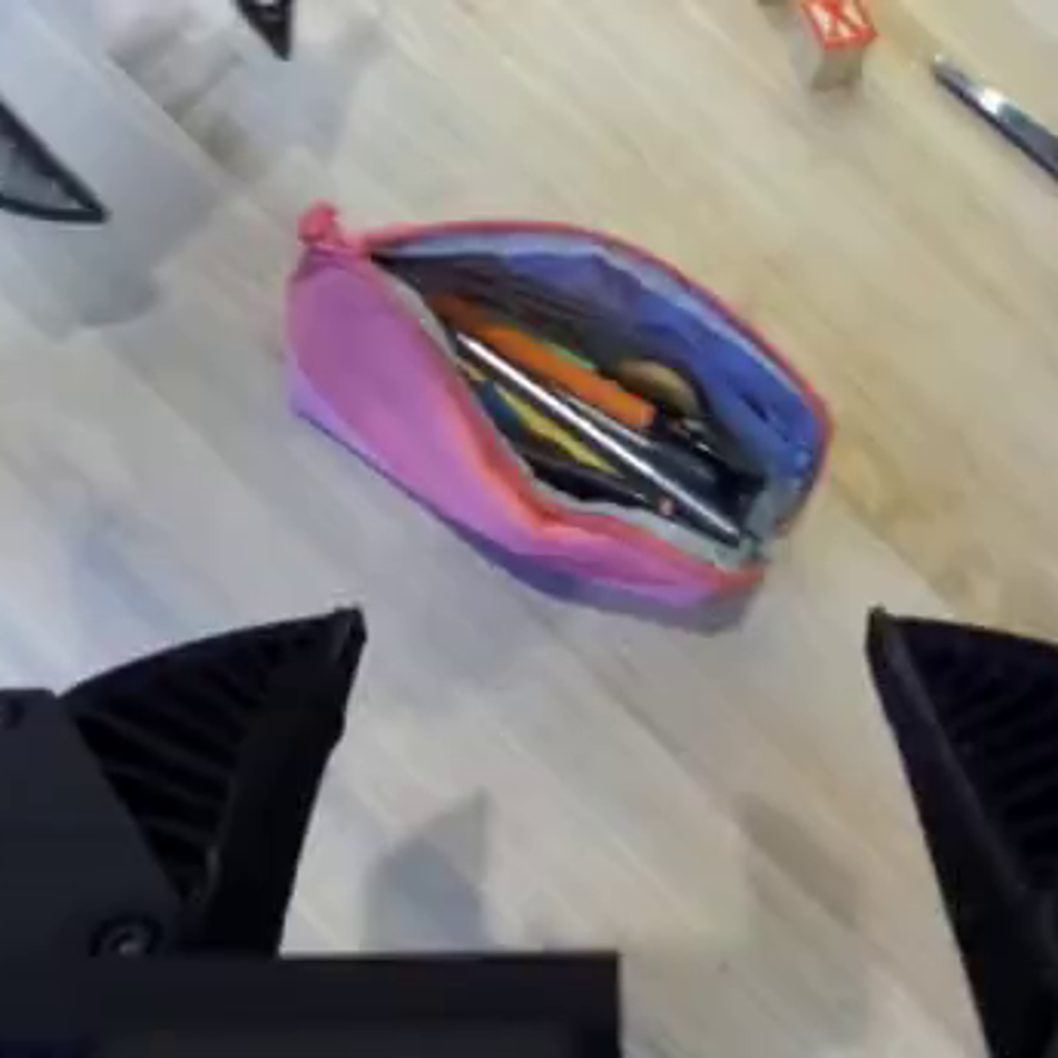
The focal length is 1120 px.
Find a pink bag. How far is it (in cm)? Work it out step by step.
Location: (384, 394)
Edge pixels: (288, 330), (820, 468)
Size in pixels = sqrt((820 - 288)^2 + (468 - 330)^2) = 550 px
Actual size: about 22.0 cm
Distance from the camera = focal length * actual size / size in pixels = 1120 * 22.0 / 550 = 44.8 cm
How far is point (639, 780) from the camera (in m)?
0.46
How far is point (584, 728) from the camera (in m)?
0.47
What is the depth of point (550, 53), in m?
0.55
